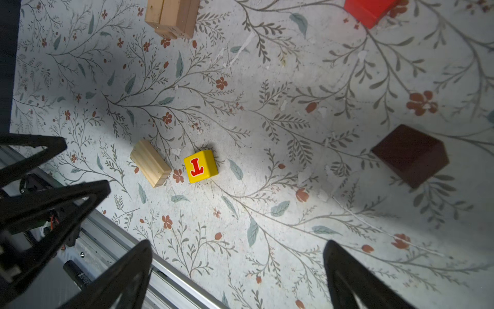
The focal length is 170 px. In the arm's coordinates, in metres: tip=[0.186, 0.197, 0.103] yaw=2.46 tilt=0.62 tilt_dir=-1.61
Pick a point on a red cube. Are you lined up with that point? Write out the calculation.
Red cube: at (368, 11)
Where the gripper would land if it went straight down: (272, 203)
Gap right in the image ~ 0.081 m
Gap up in the image ~ 0.152 m
Image right, in the arm's axes = (cos(yaw), sin(yaw)) = (cos(2.46), sin(2.46)) = (-0.777, 0.630)
Image up, in the arm's axes = (-sin(yaw), cos(yaw)) = (-0.630, -0.777)
Move = gap right * image right + gap up * image up = 0.081 * (-0.777, 0.630) + 0.152 * (-0.630, -0.777) = (-0.159, -0.067) m
New position = tip + move = (0.186, 0.197) + (-0.159, -0.067) = (0.027, 0.130) m
Length of the move = sqrt((-0.159)**2 + (-0.067)**2) = 0.173 m
Lined up (within 0.02 m)? 0.173 >= 0.02, so no
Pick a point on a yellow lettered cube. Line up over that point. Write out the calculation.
Yellow lettered cube: at (201, 169)
Where the gripper would land if it went straight down: (272, 203)
Gap right in the image ~ -0.074 m
Gap up in the image ~ 0.034 m
Image right, in the arm's axes = (cos(yaw), sin(yaw)) = (cos(2.46), sin(2.46)) = (-0.777, 0.630)
Image up, in the arm's axes = (-sin(yaw), cos(yaw)) = (-0.630, -0.777)
Move = gap right * image right + gap up * image up = -0.074 * (-0.777, 0.630) + 0.034 * (-0.630, -0.777) = (0.036, -0.073) m
New position = tip + move = (0.186, 0.197) + (0.036, -0.073) = (0.222, 0.124) m
Length of the move = sqrt(0.036**2 + (-0.073)**2) = 0.081 m
Lined up before the move (within 0.02 m)? 0.081 >= 0.02, so no
